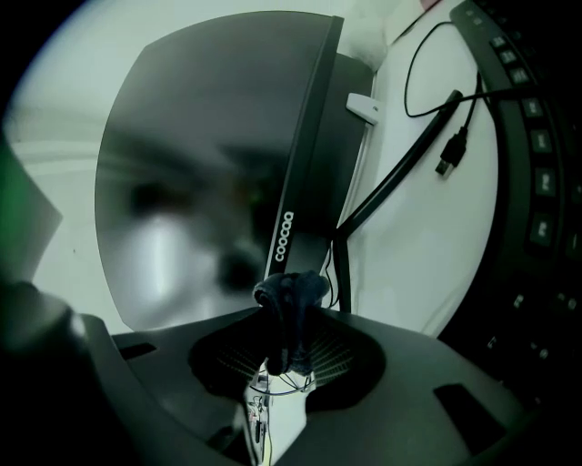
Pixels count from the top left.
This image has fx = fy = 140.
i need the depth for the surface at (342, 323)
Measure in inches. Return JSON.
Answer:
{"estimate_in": 2.5}
